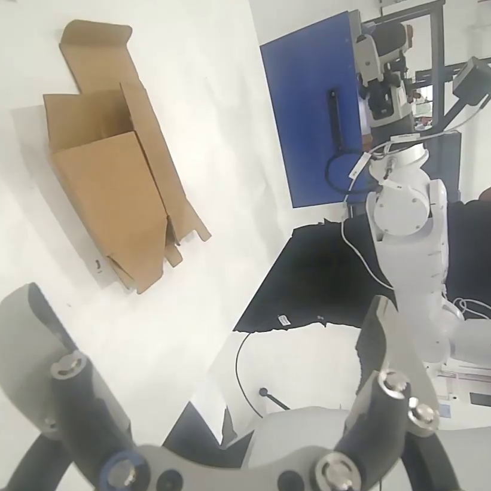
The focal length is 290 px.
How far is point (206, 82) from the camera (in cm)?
38.7
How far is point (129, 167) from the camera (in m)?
0.241
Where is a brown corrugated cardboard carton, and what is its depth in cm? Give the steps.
Pixel: (109, 153)
Edge pixels: (65, 26), (160, 275)
Apparent span = sqrt((160 - 65)**2 + (275 - 26)**2) = 267 px
Physical span ~ 21.8 cm
Distance = focal length * physical span / apparent span = 290 * 21.8 / 267 = 23.7 cm
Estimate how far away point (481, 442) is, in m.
0.330
